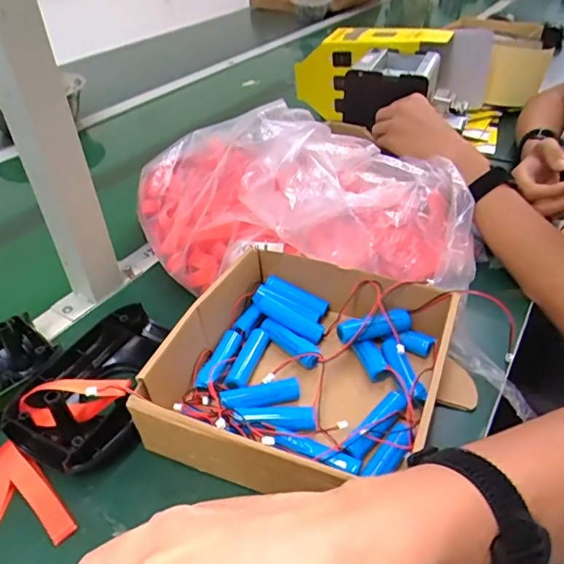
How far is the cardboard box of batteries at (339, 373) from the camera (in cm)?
40.3
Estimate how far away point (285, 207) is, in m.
0.475
